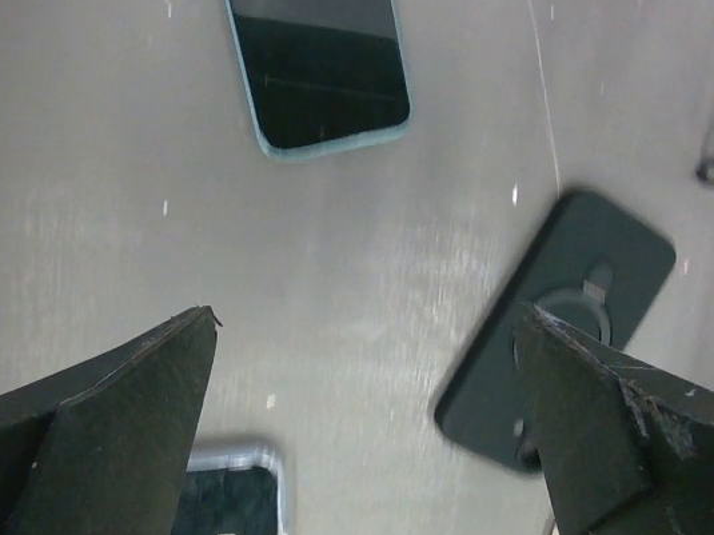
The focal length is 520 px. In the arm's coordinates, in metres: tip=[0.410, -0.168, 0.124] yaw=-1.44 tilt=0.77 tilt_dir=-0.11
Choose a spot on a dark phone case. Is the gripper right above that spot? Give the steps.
Dark phone case: at (587, 244)
Spot straight below the gripper: (317, 265)
Offset right in the picture ≈ 0.137 m
Offset up in the picture ≈ 0.007 m
Picture right, in the arm's axes = (cos(yaw), sin(yaw)) = (cos(-1.44), sin(-1.44)) = (0.130, -0.991)
Picture up, in the arm's axes = (-sin(yaw), cos(yaw)) = (0.991, 0.130)
Move = offset right × picture right + offset up × picture up = 0.137 × (0.130, -0.991) + 0.007 × (0.991, 0.130) = (0.025, -0.135) m
New position = tip + move = (0.410, -0.168) + (0.025, -0.135) = (0.435, -0.303) m
Distance to move = √(0.025² + (-0.135)²) = 0.137 m
Lined up (within 0.02 m)? 0.137 ≥ 0.02, so no
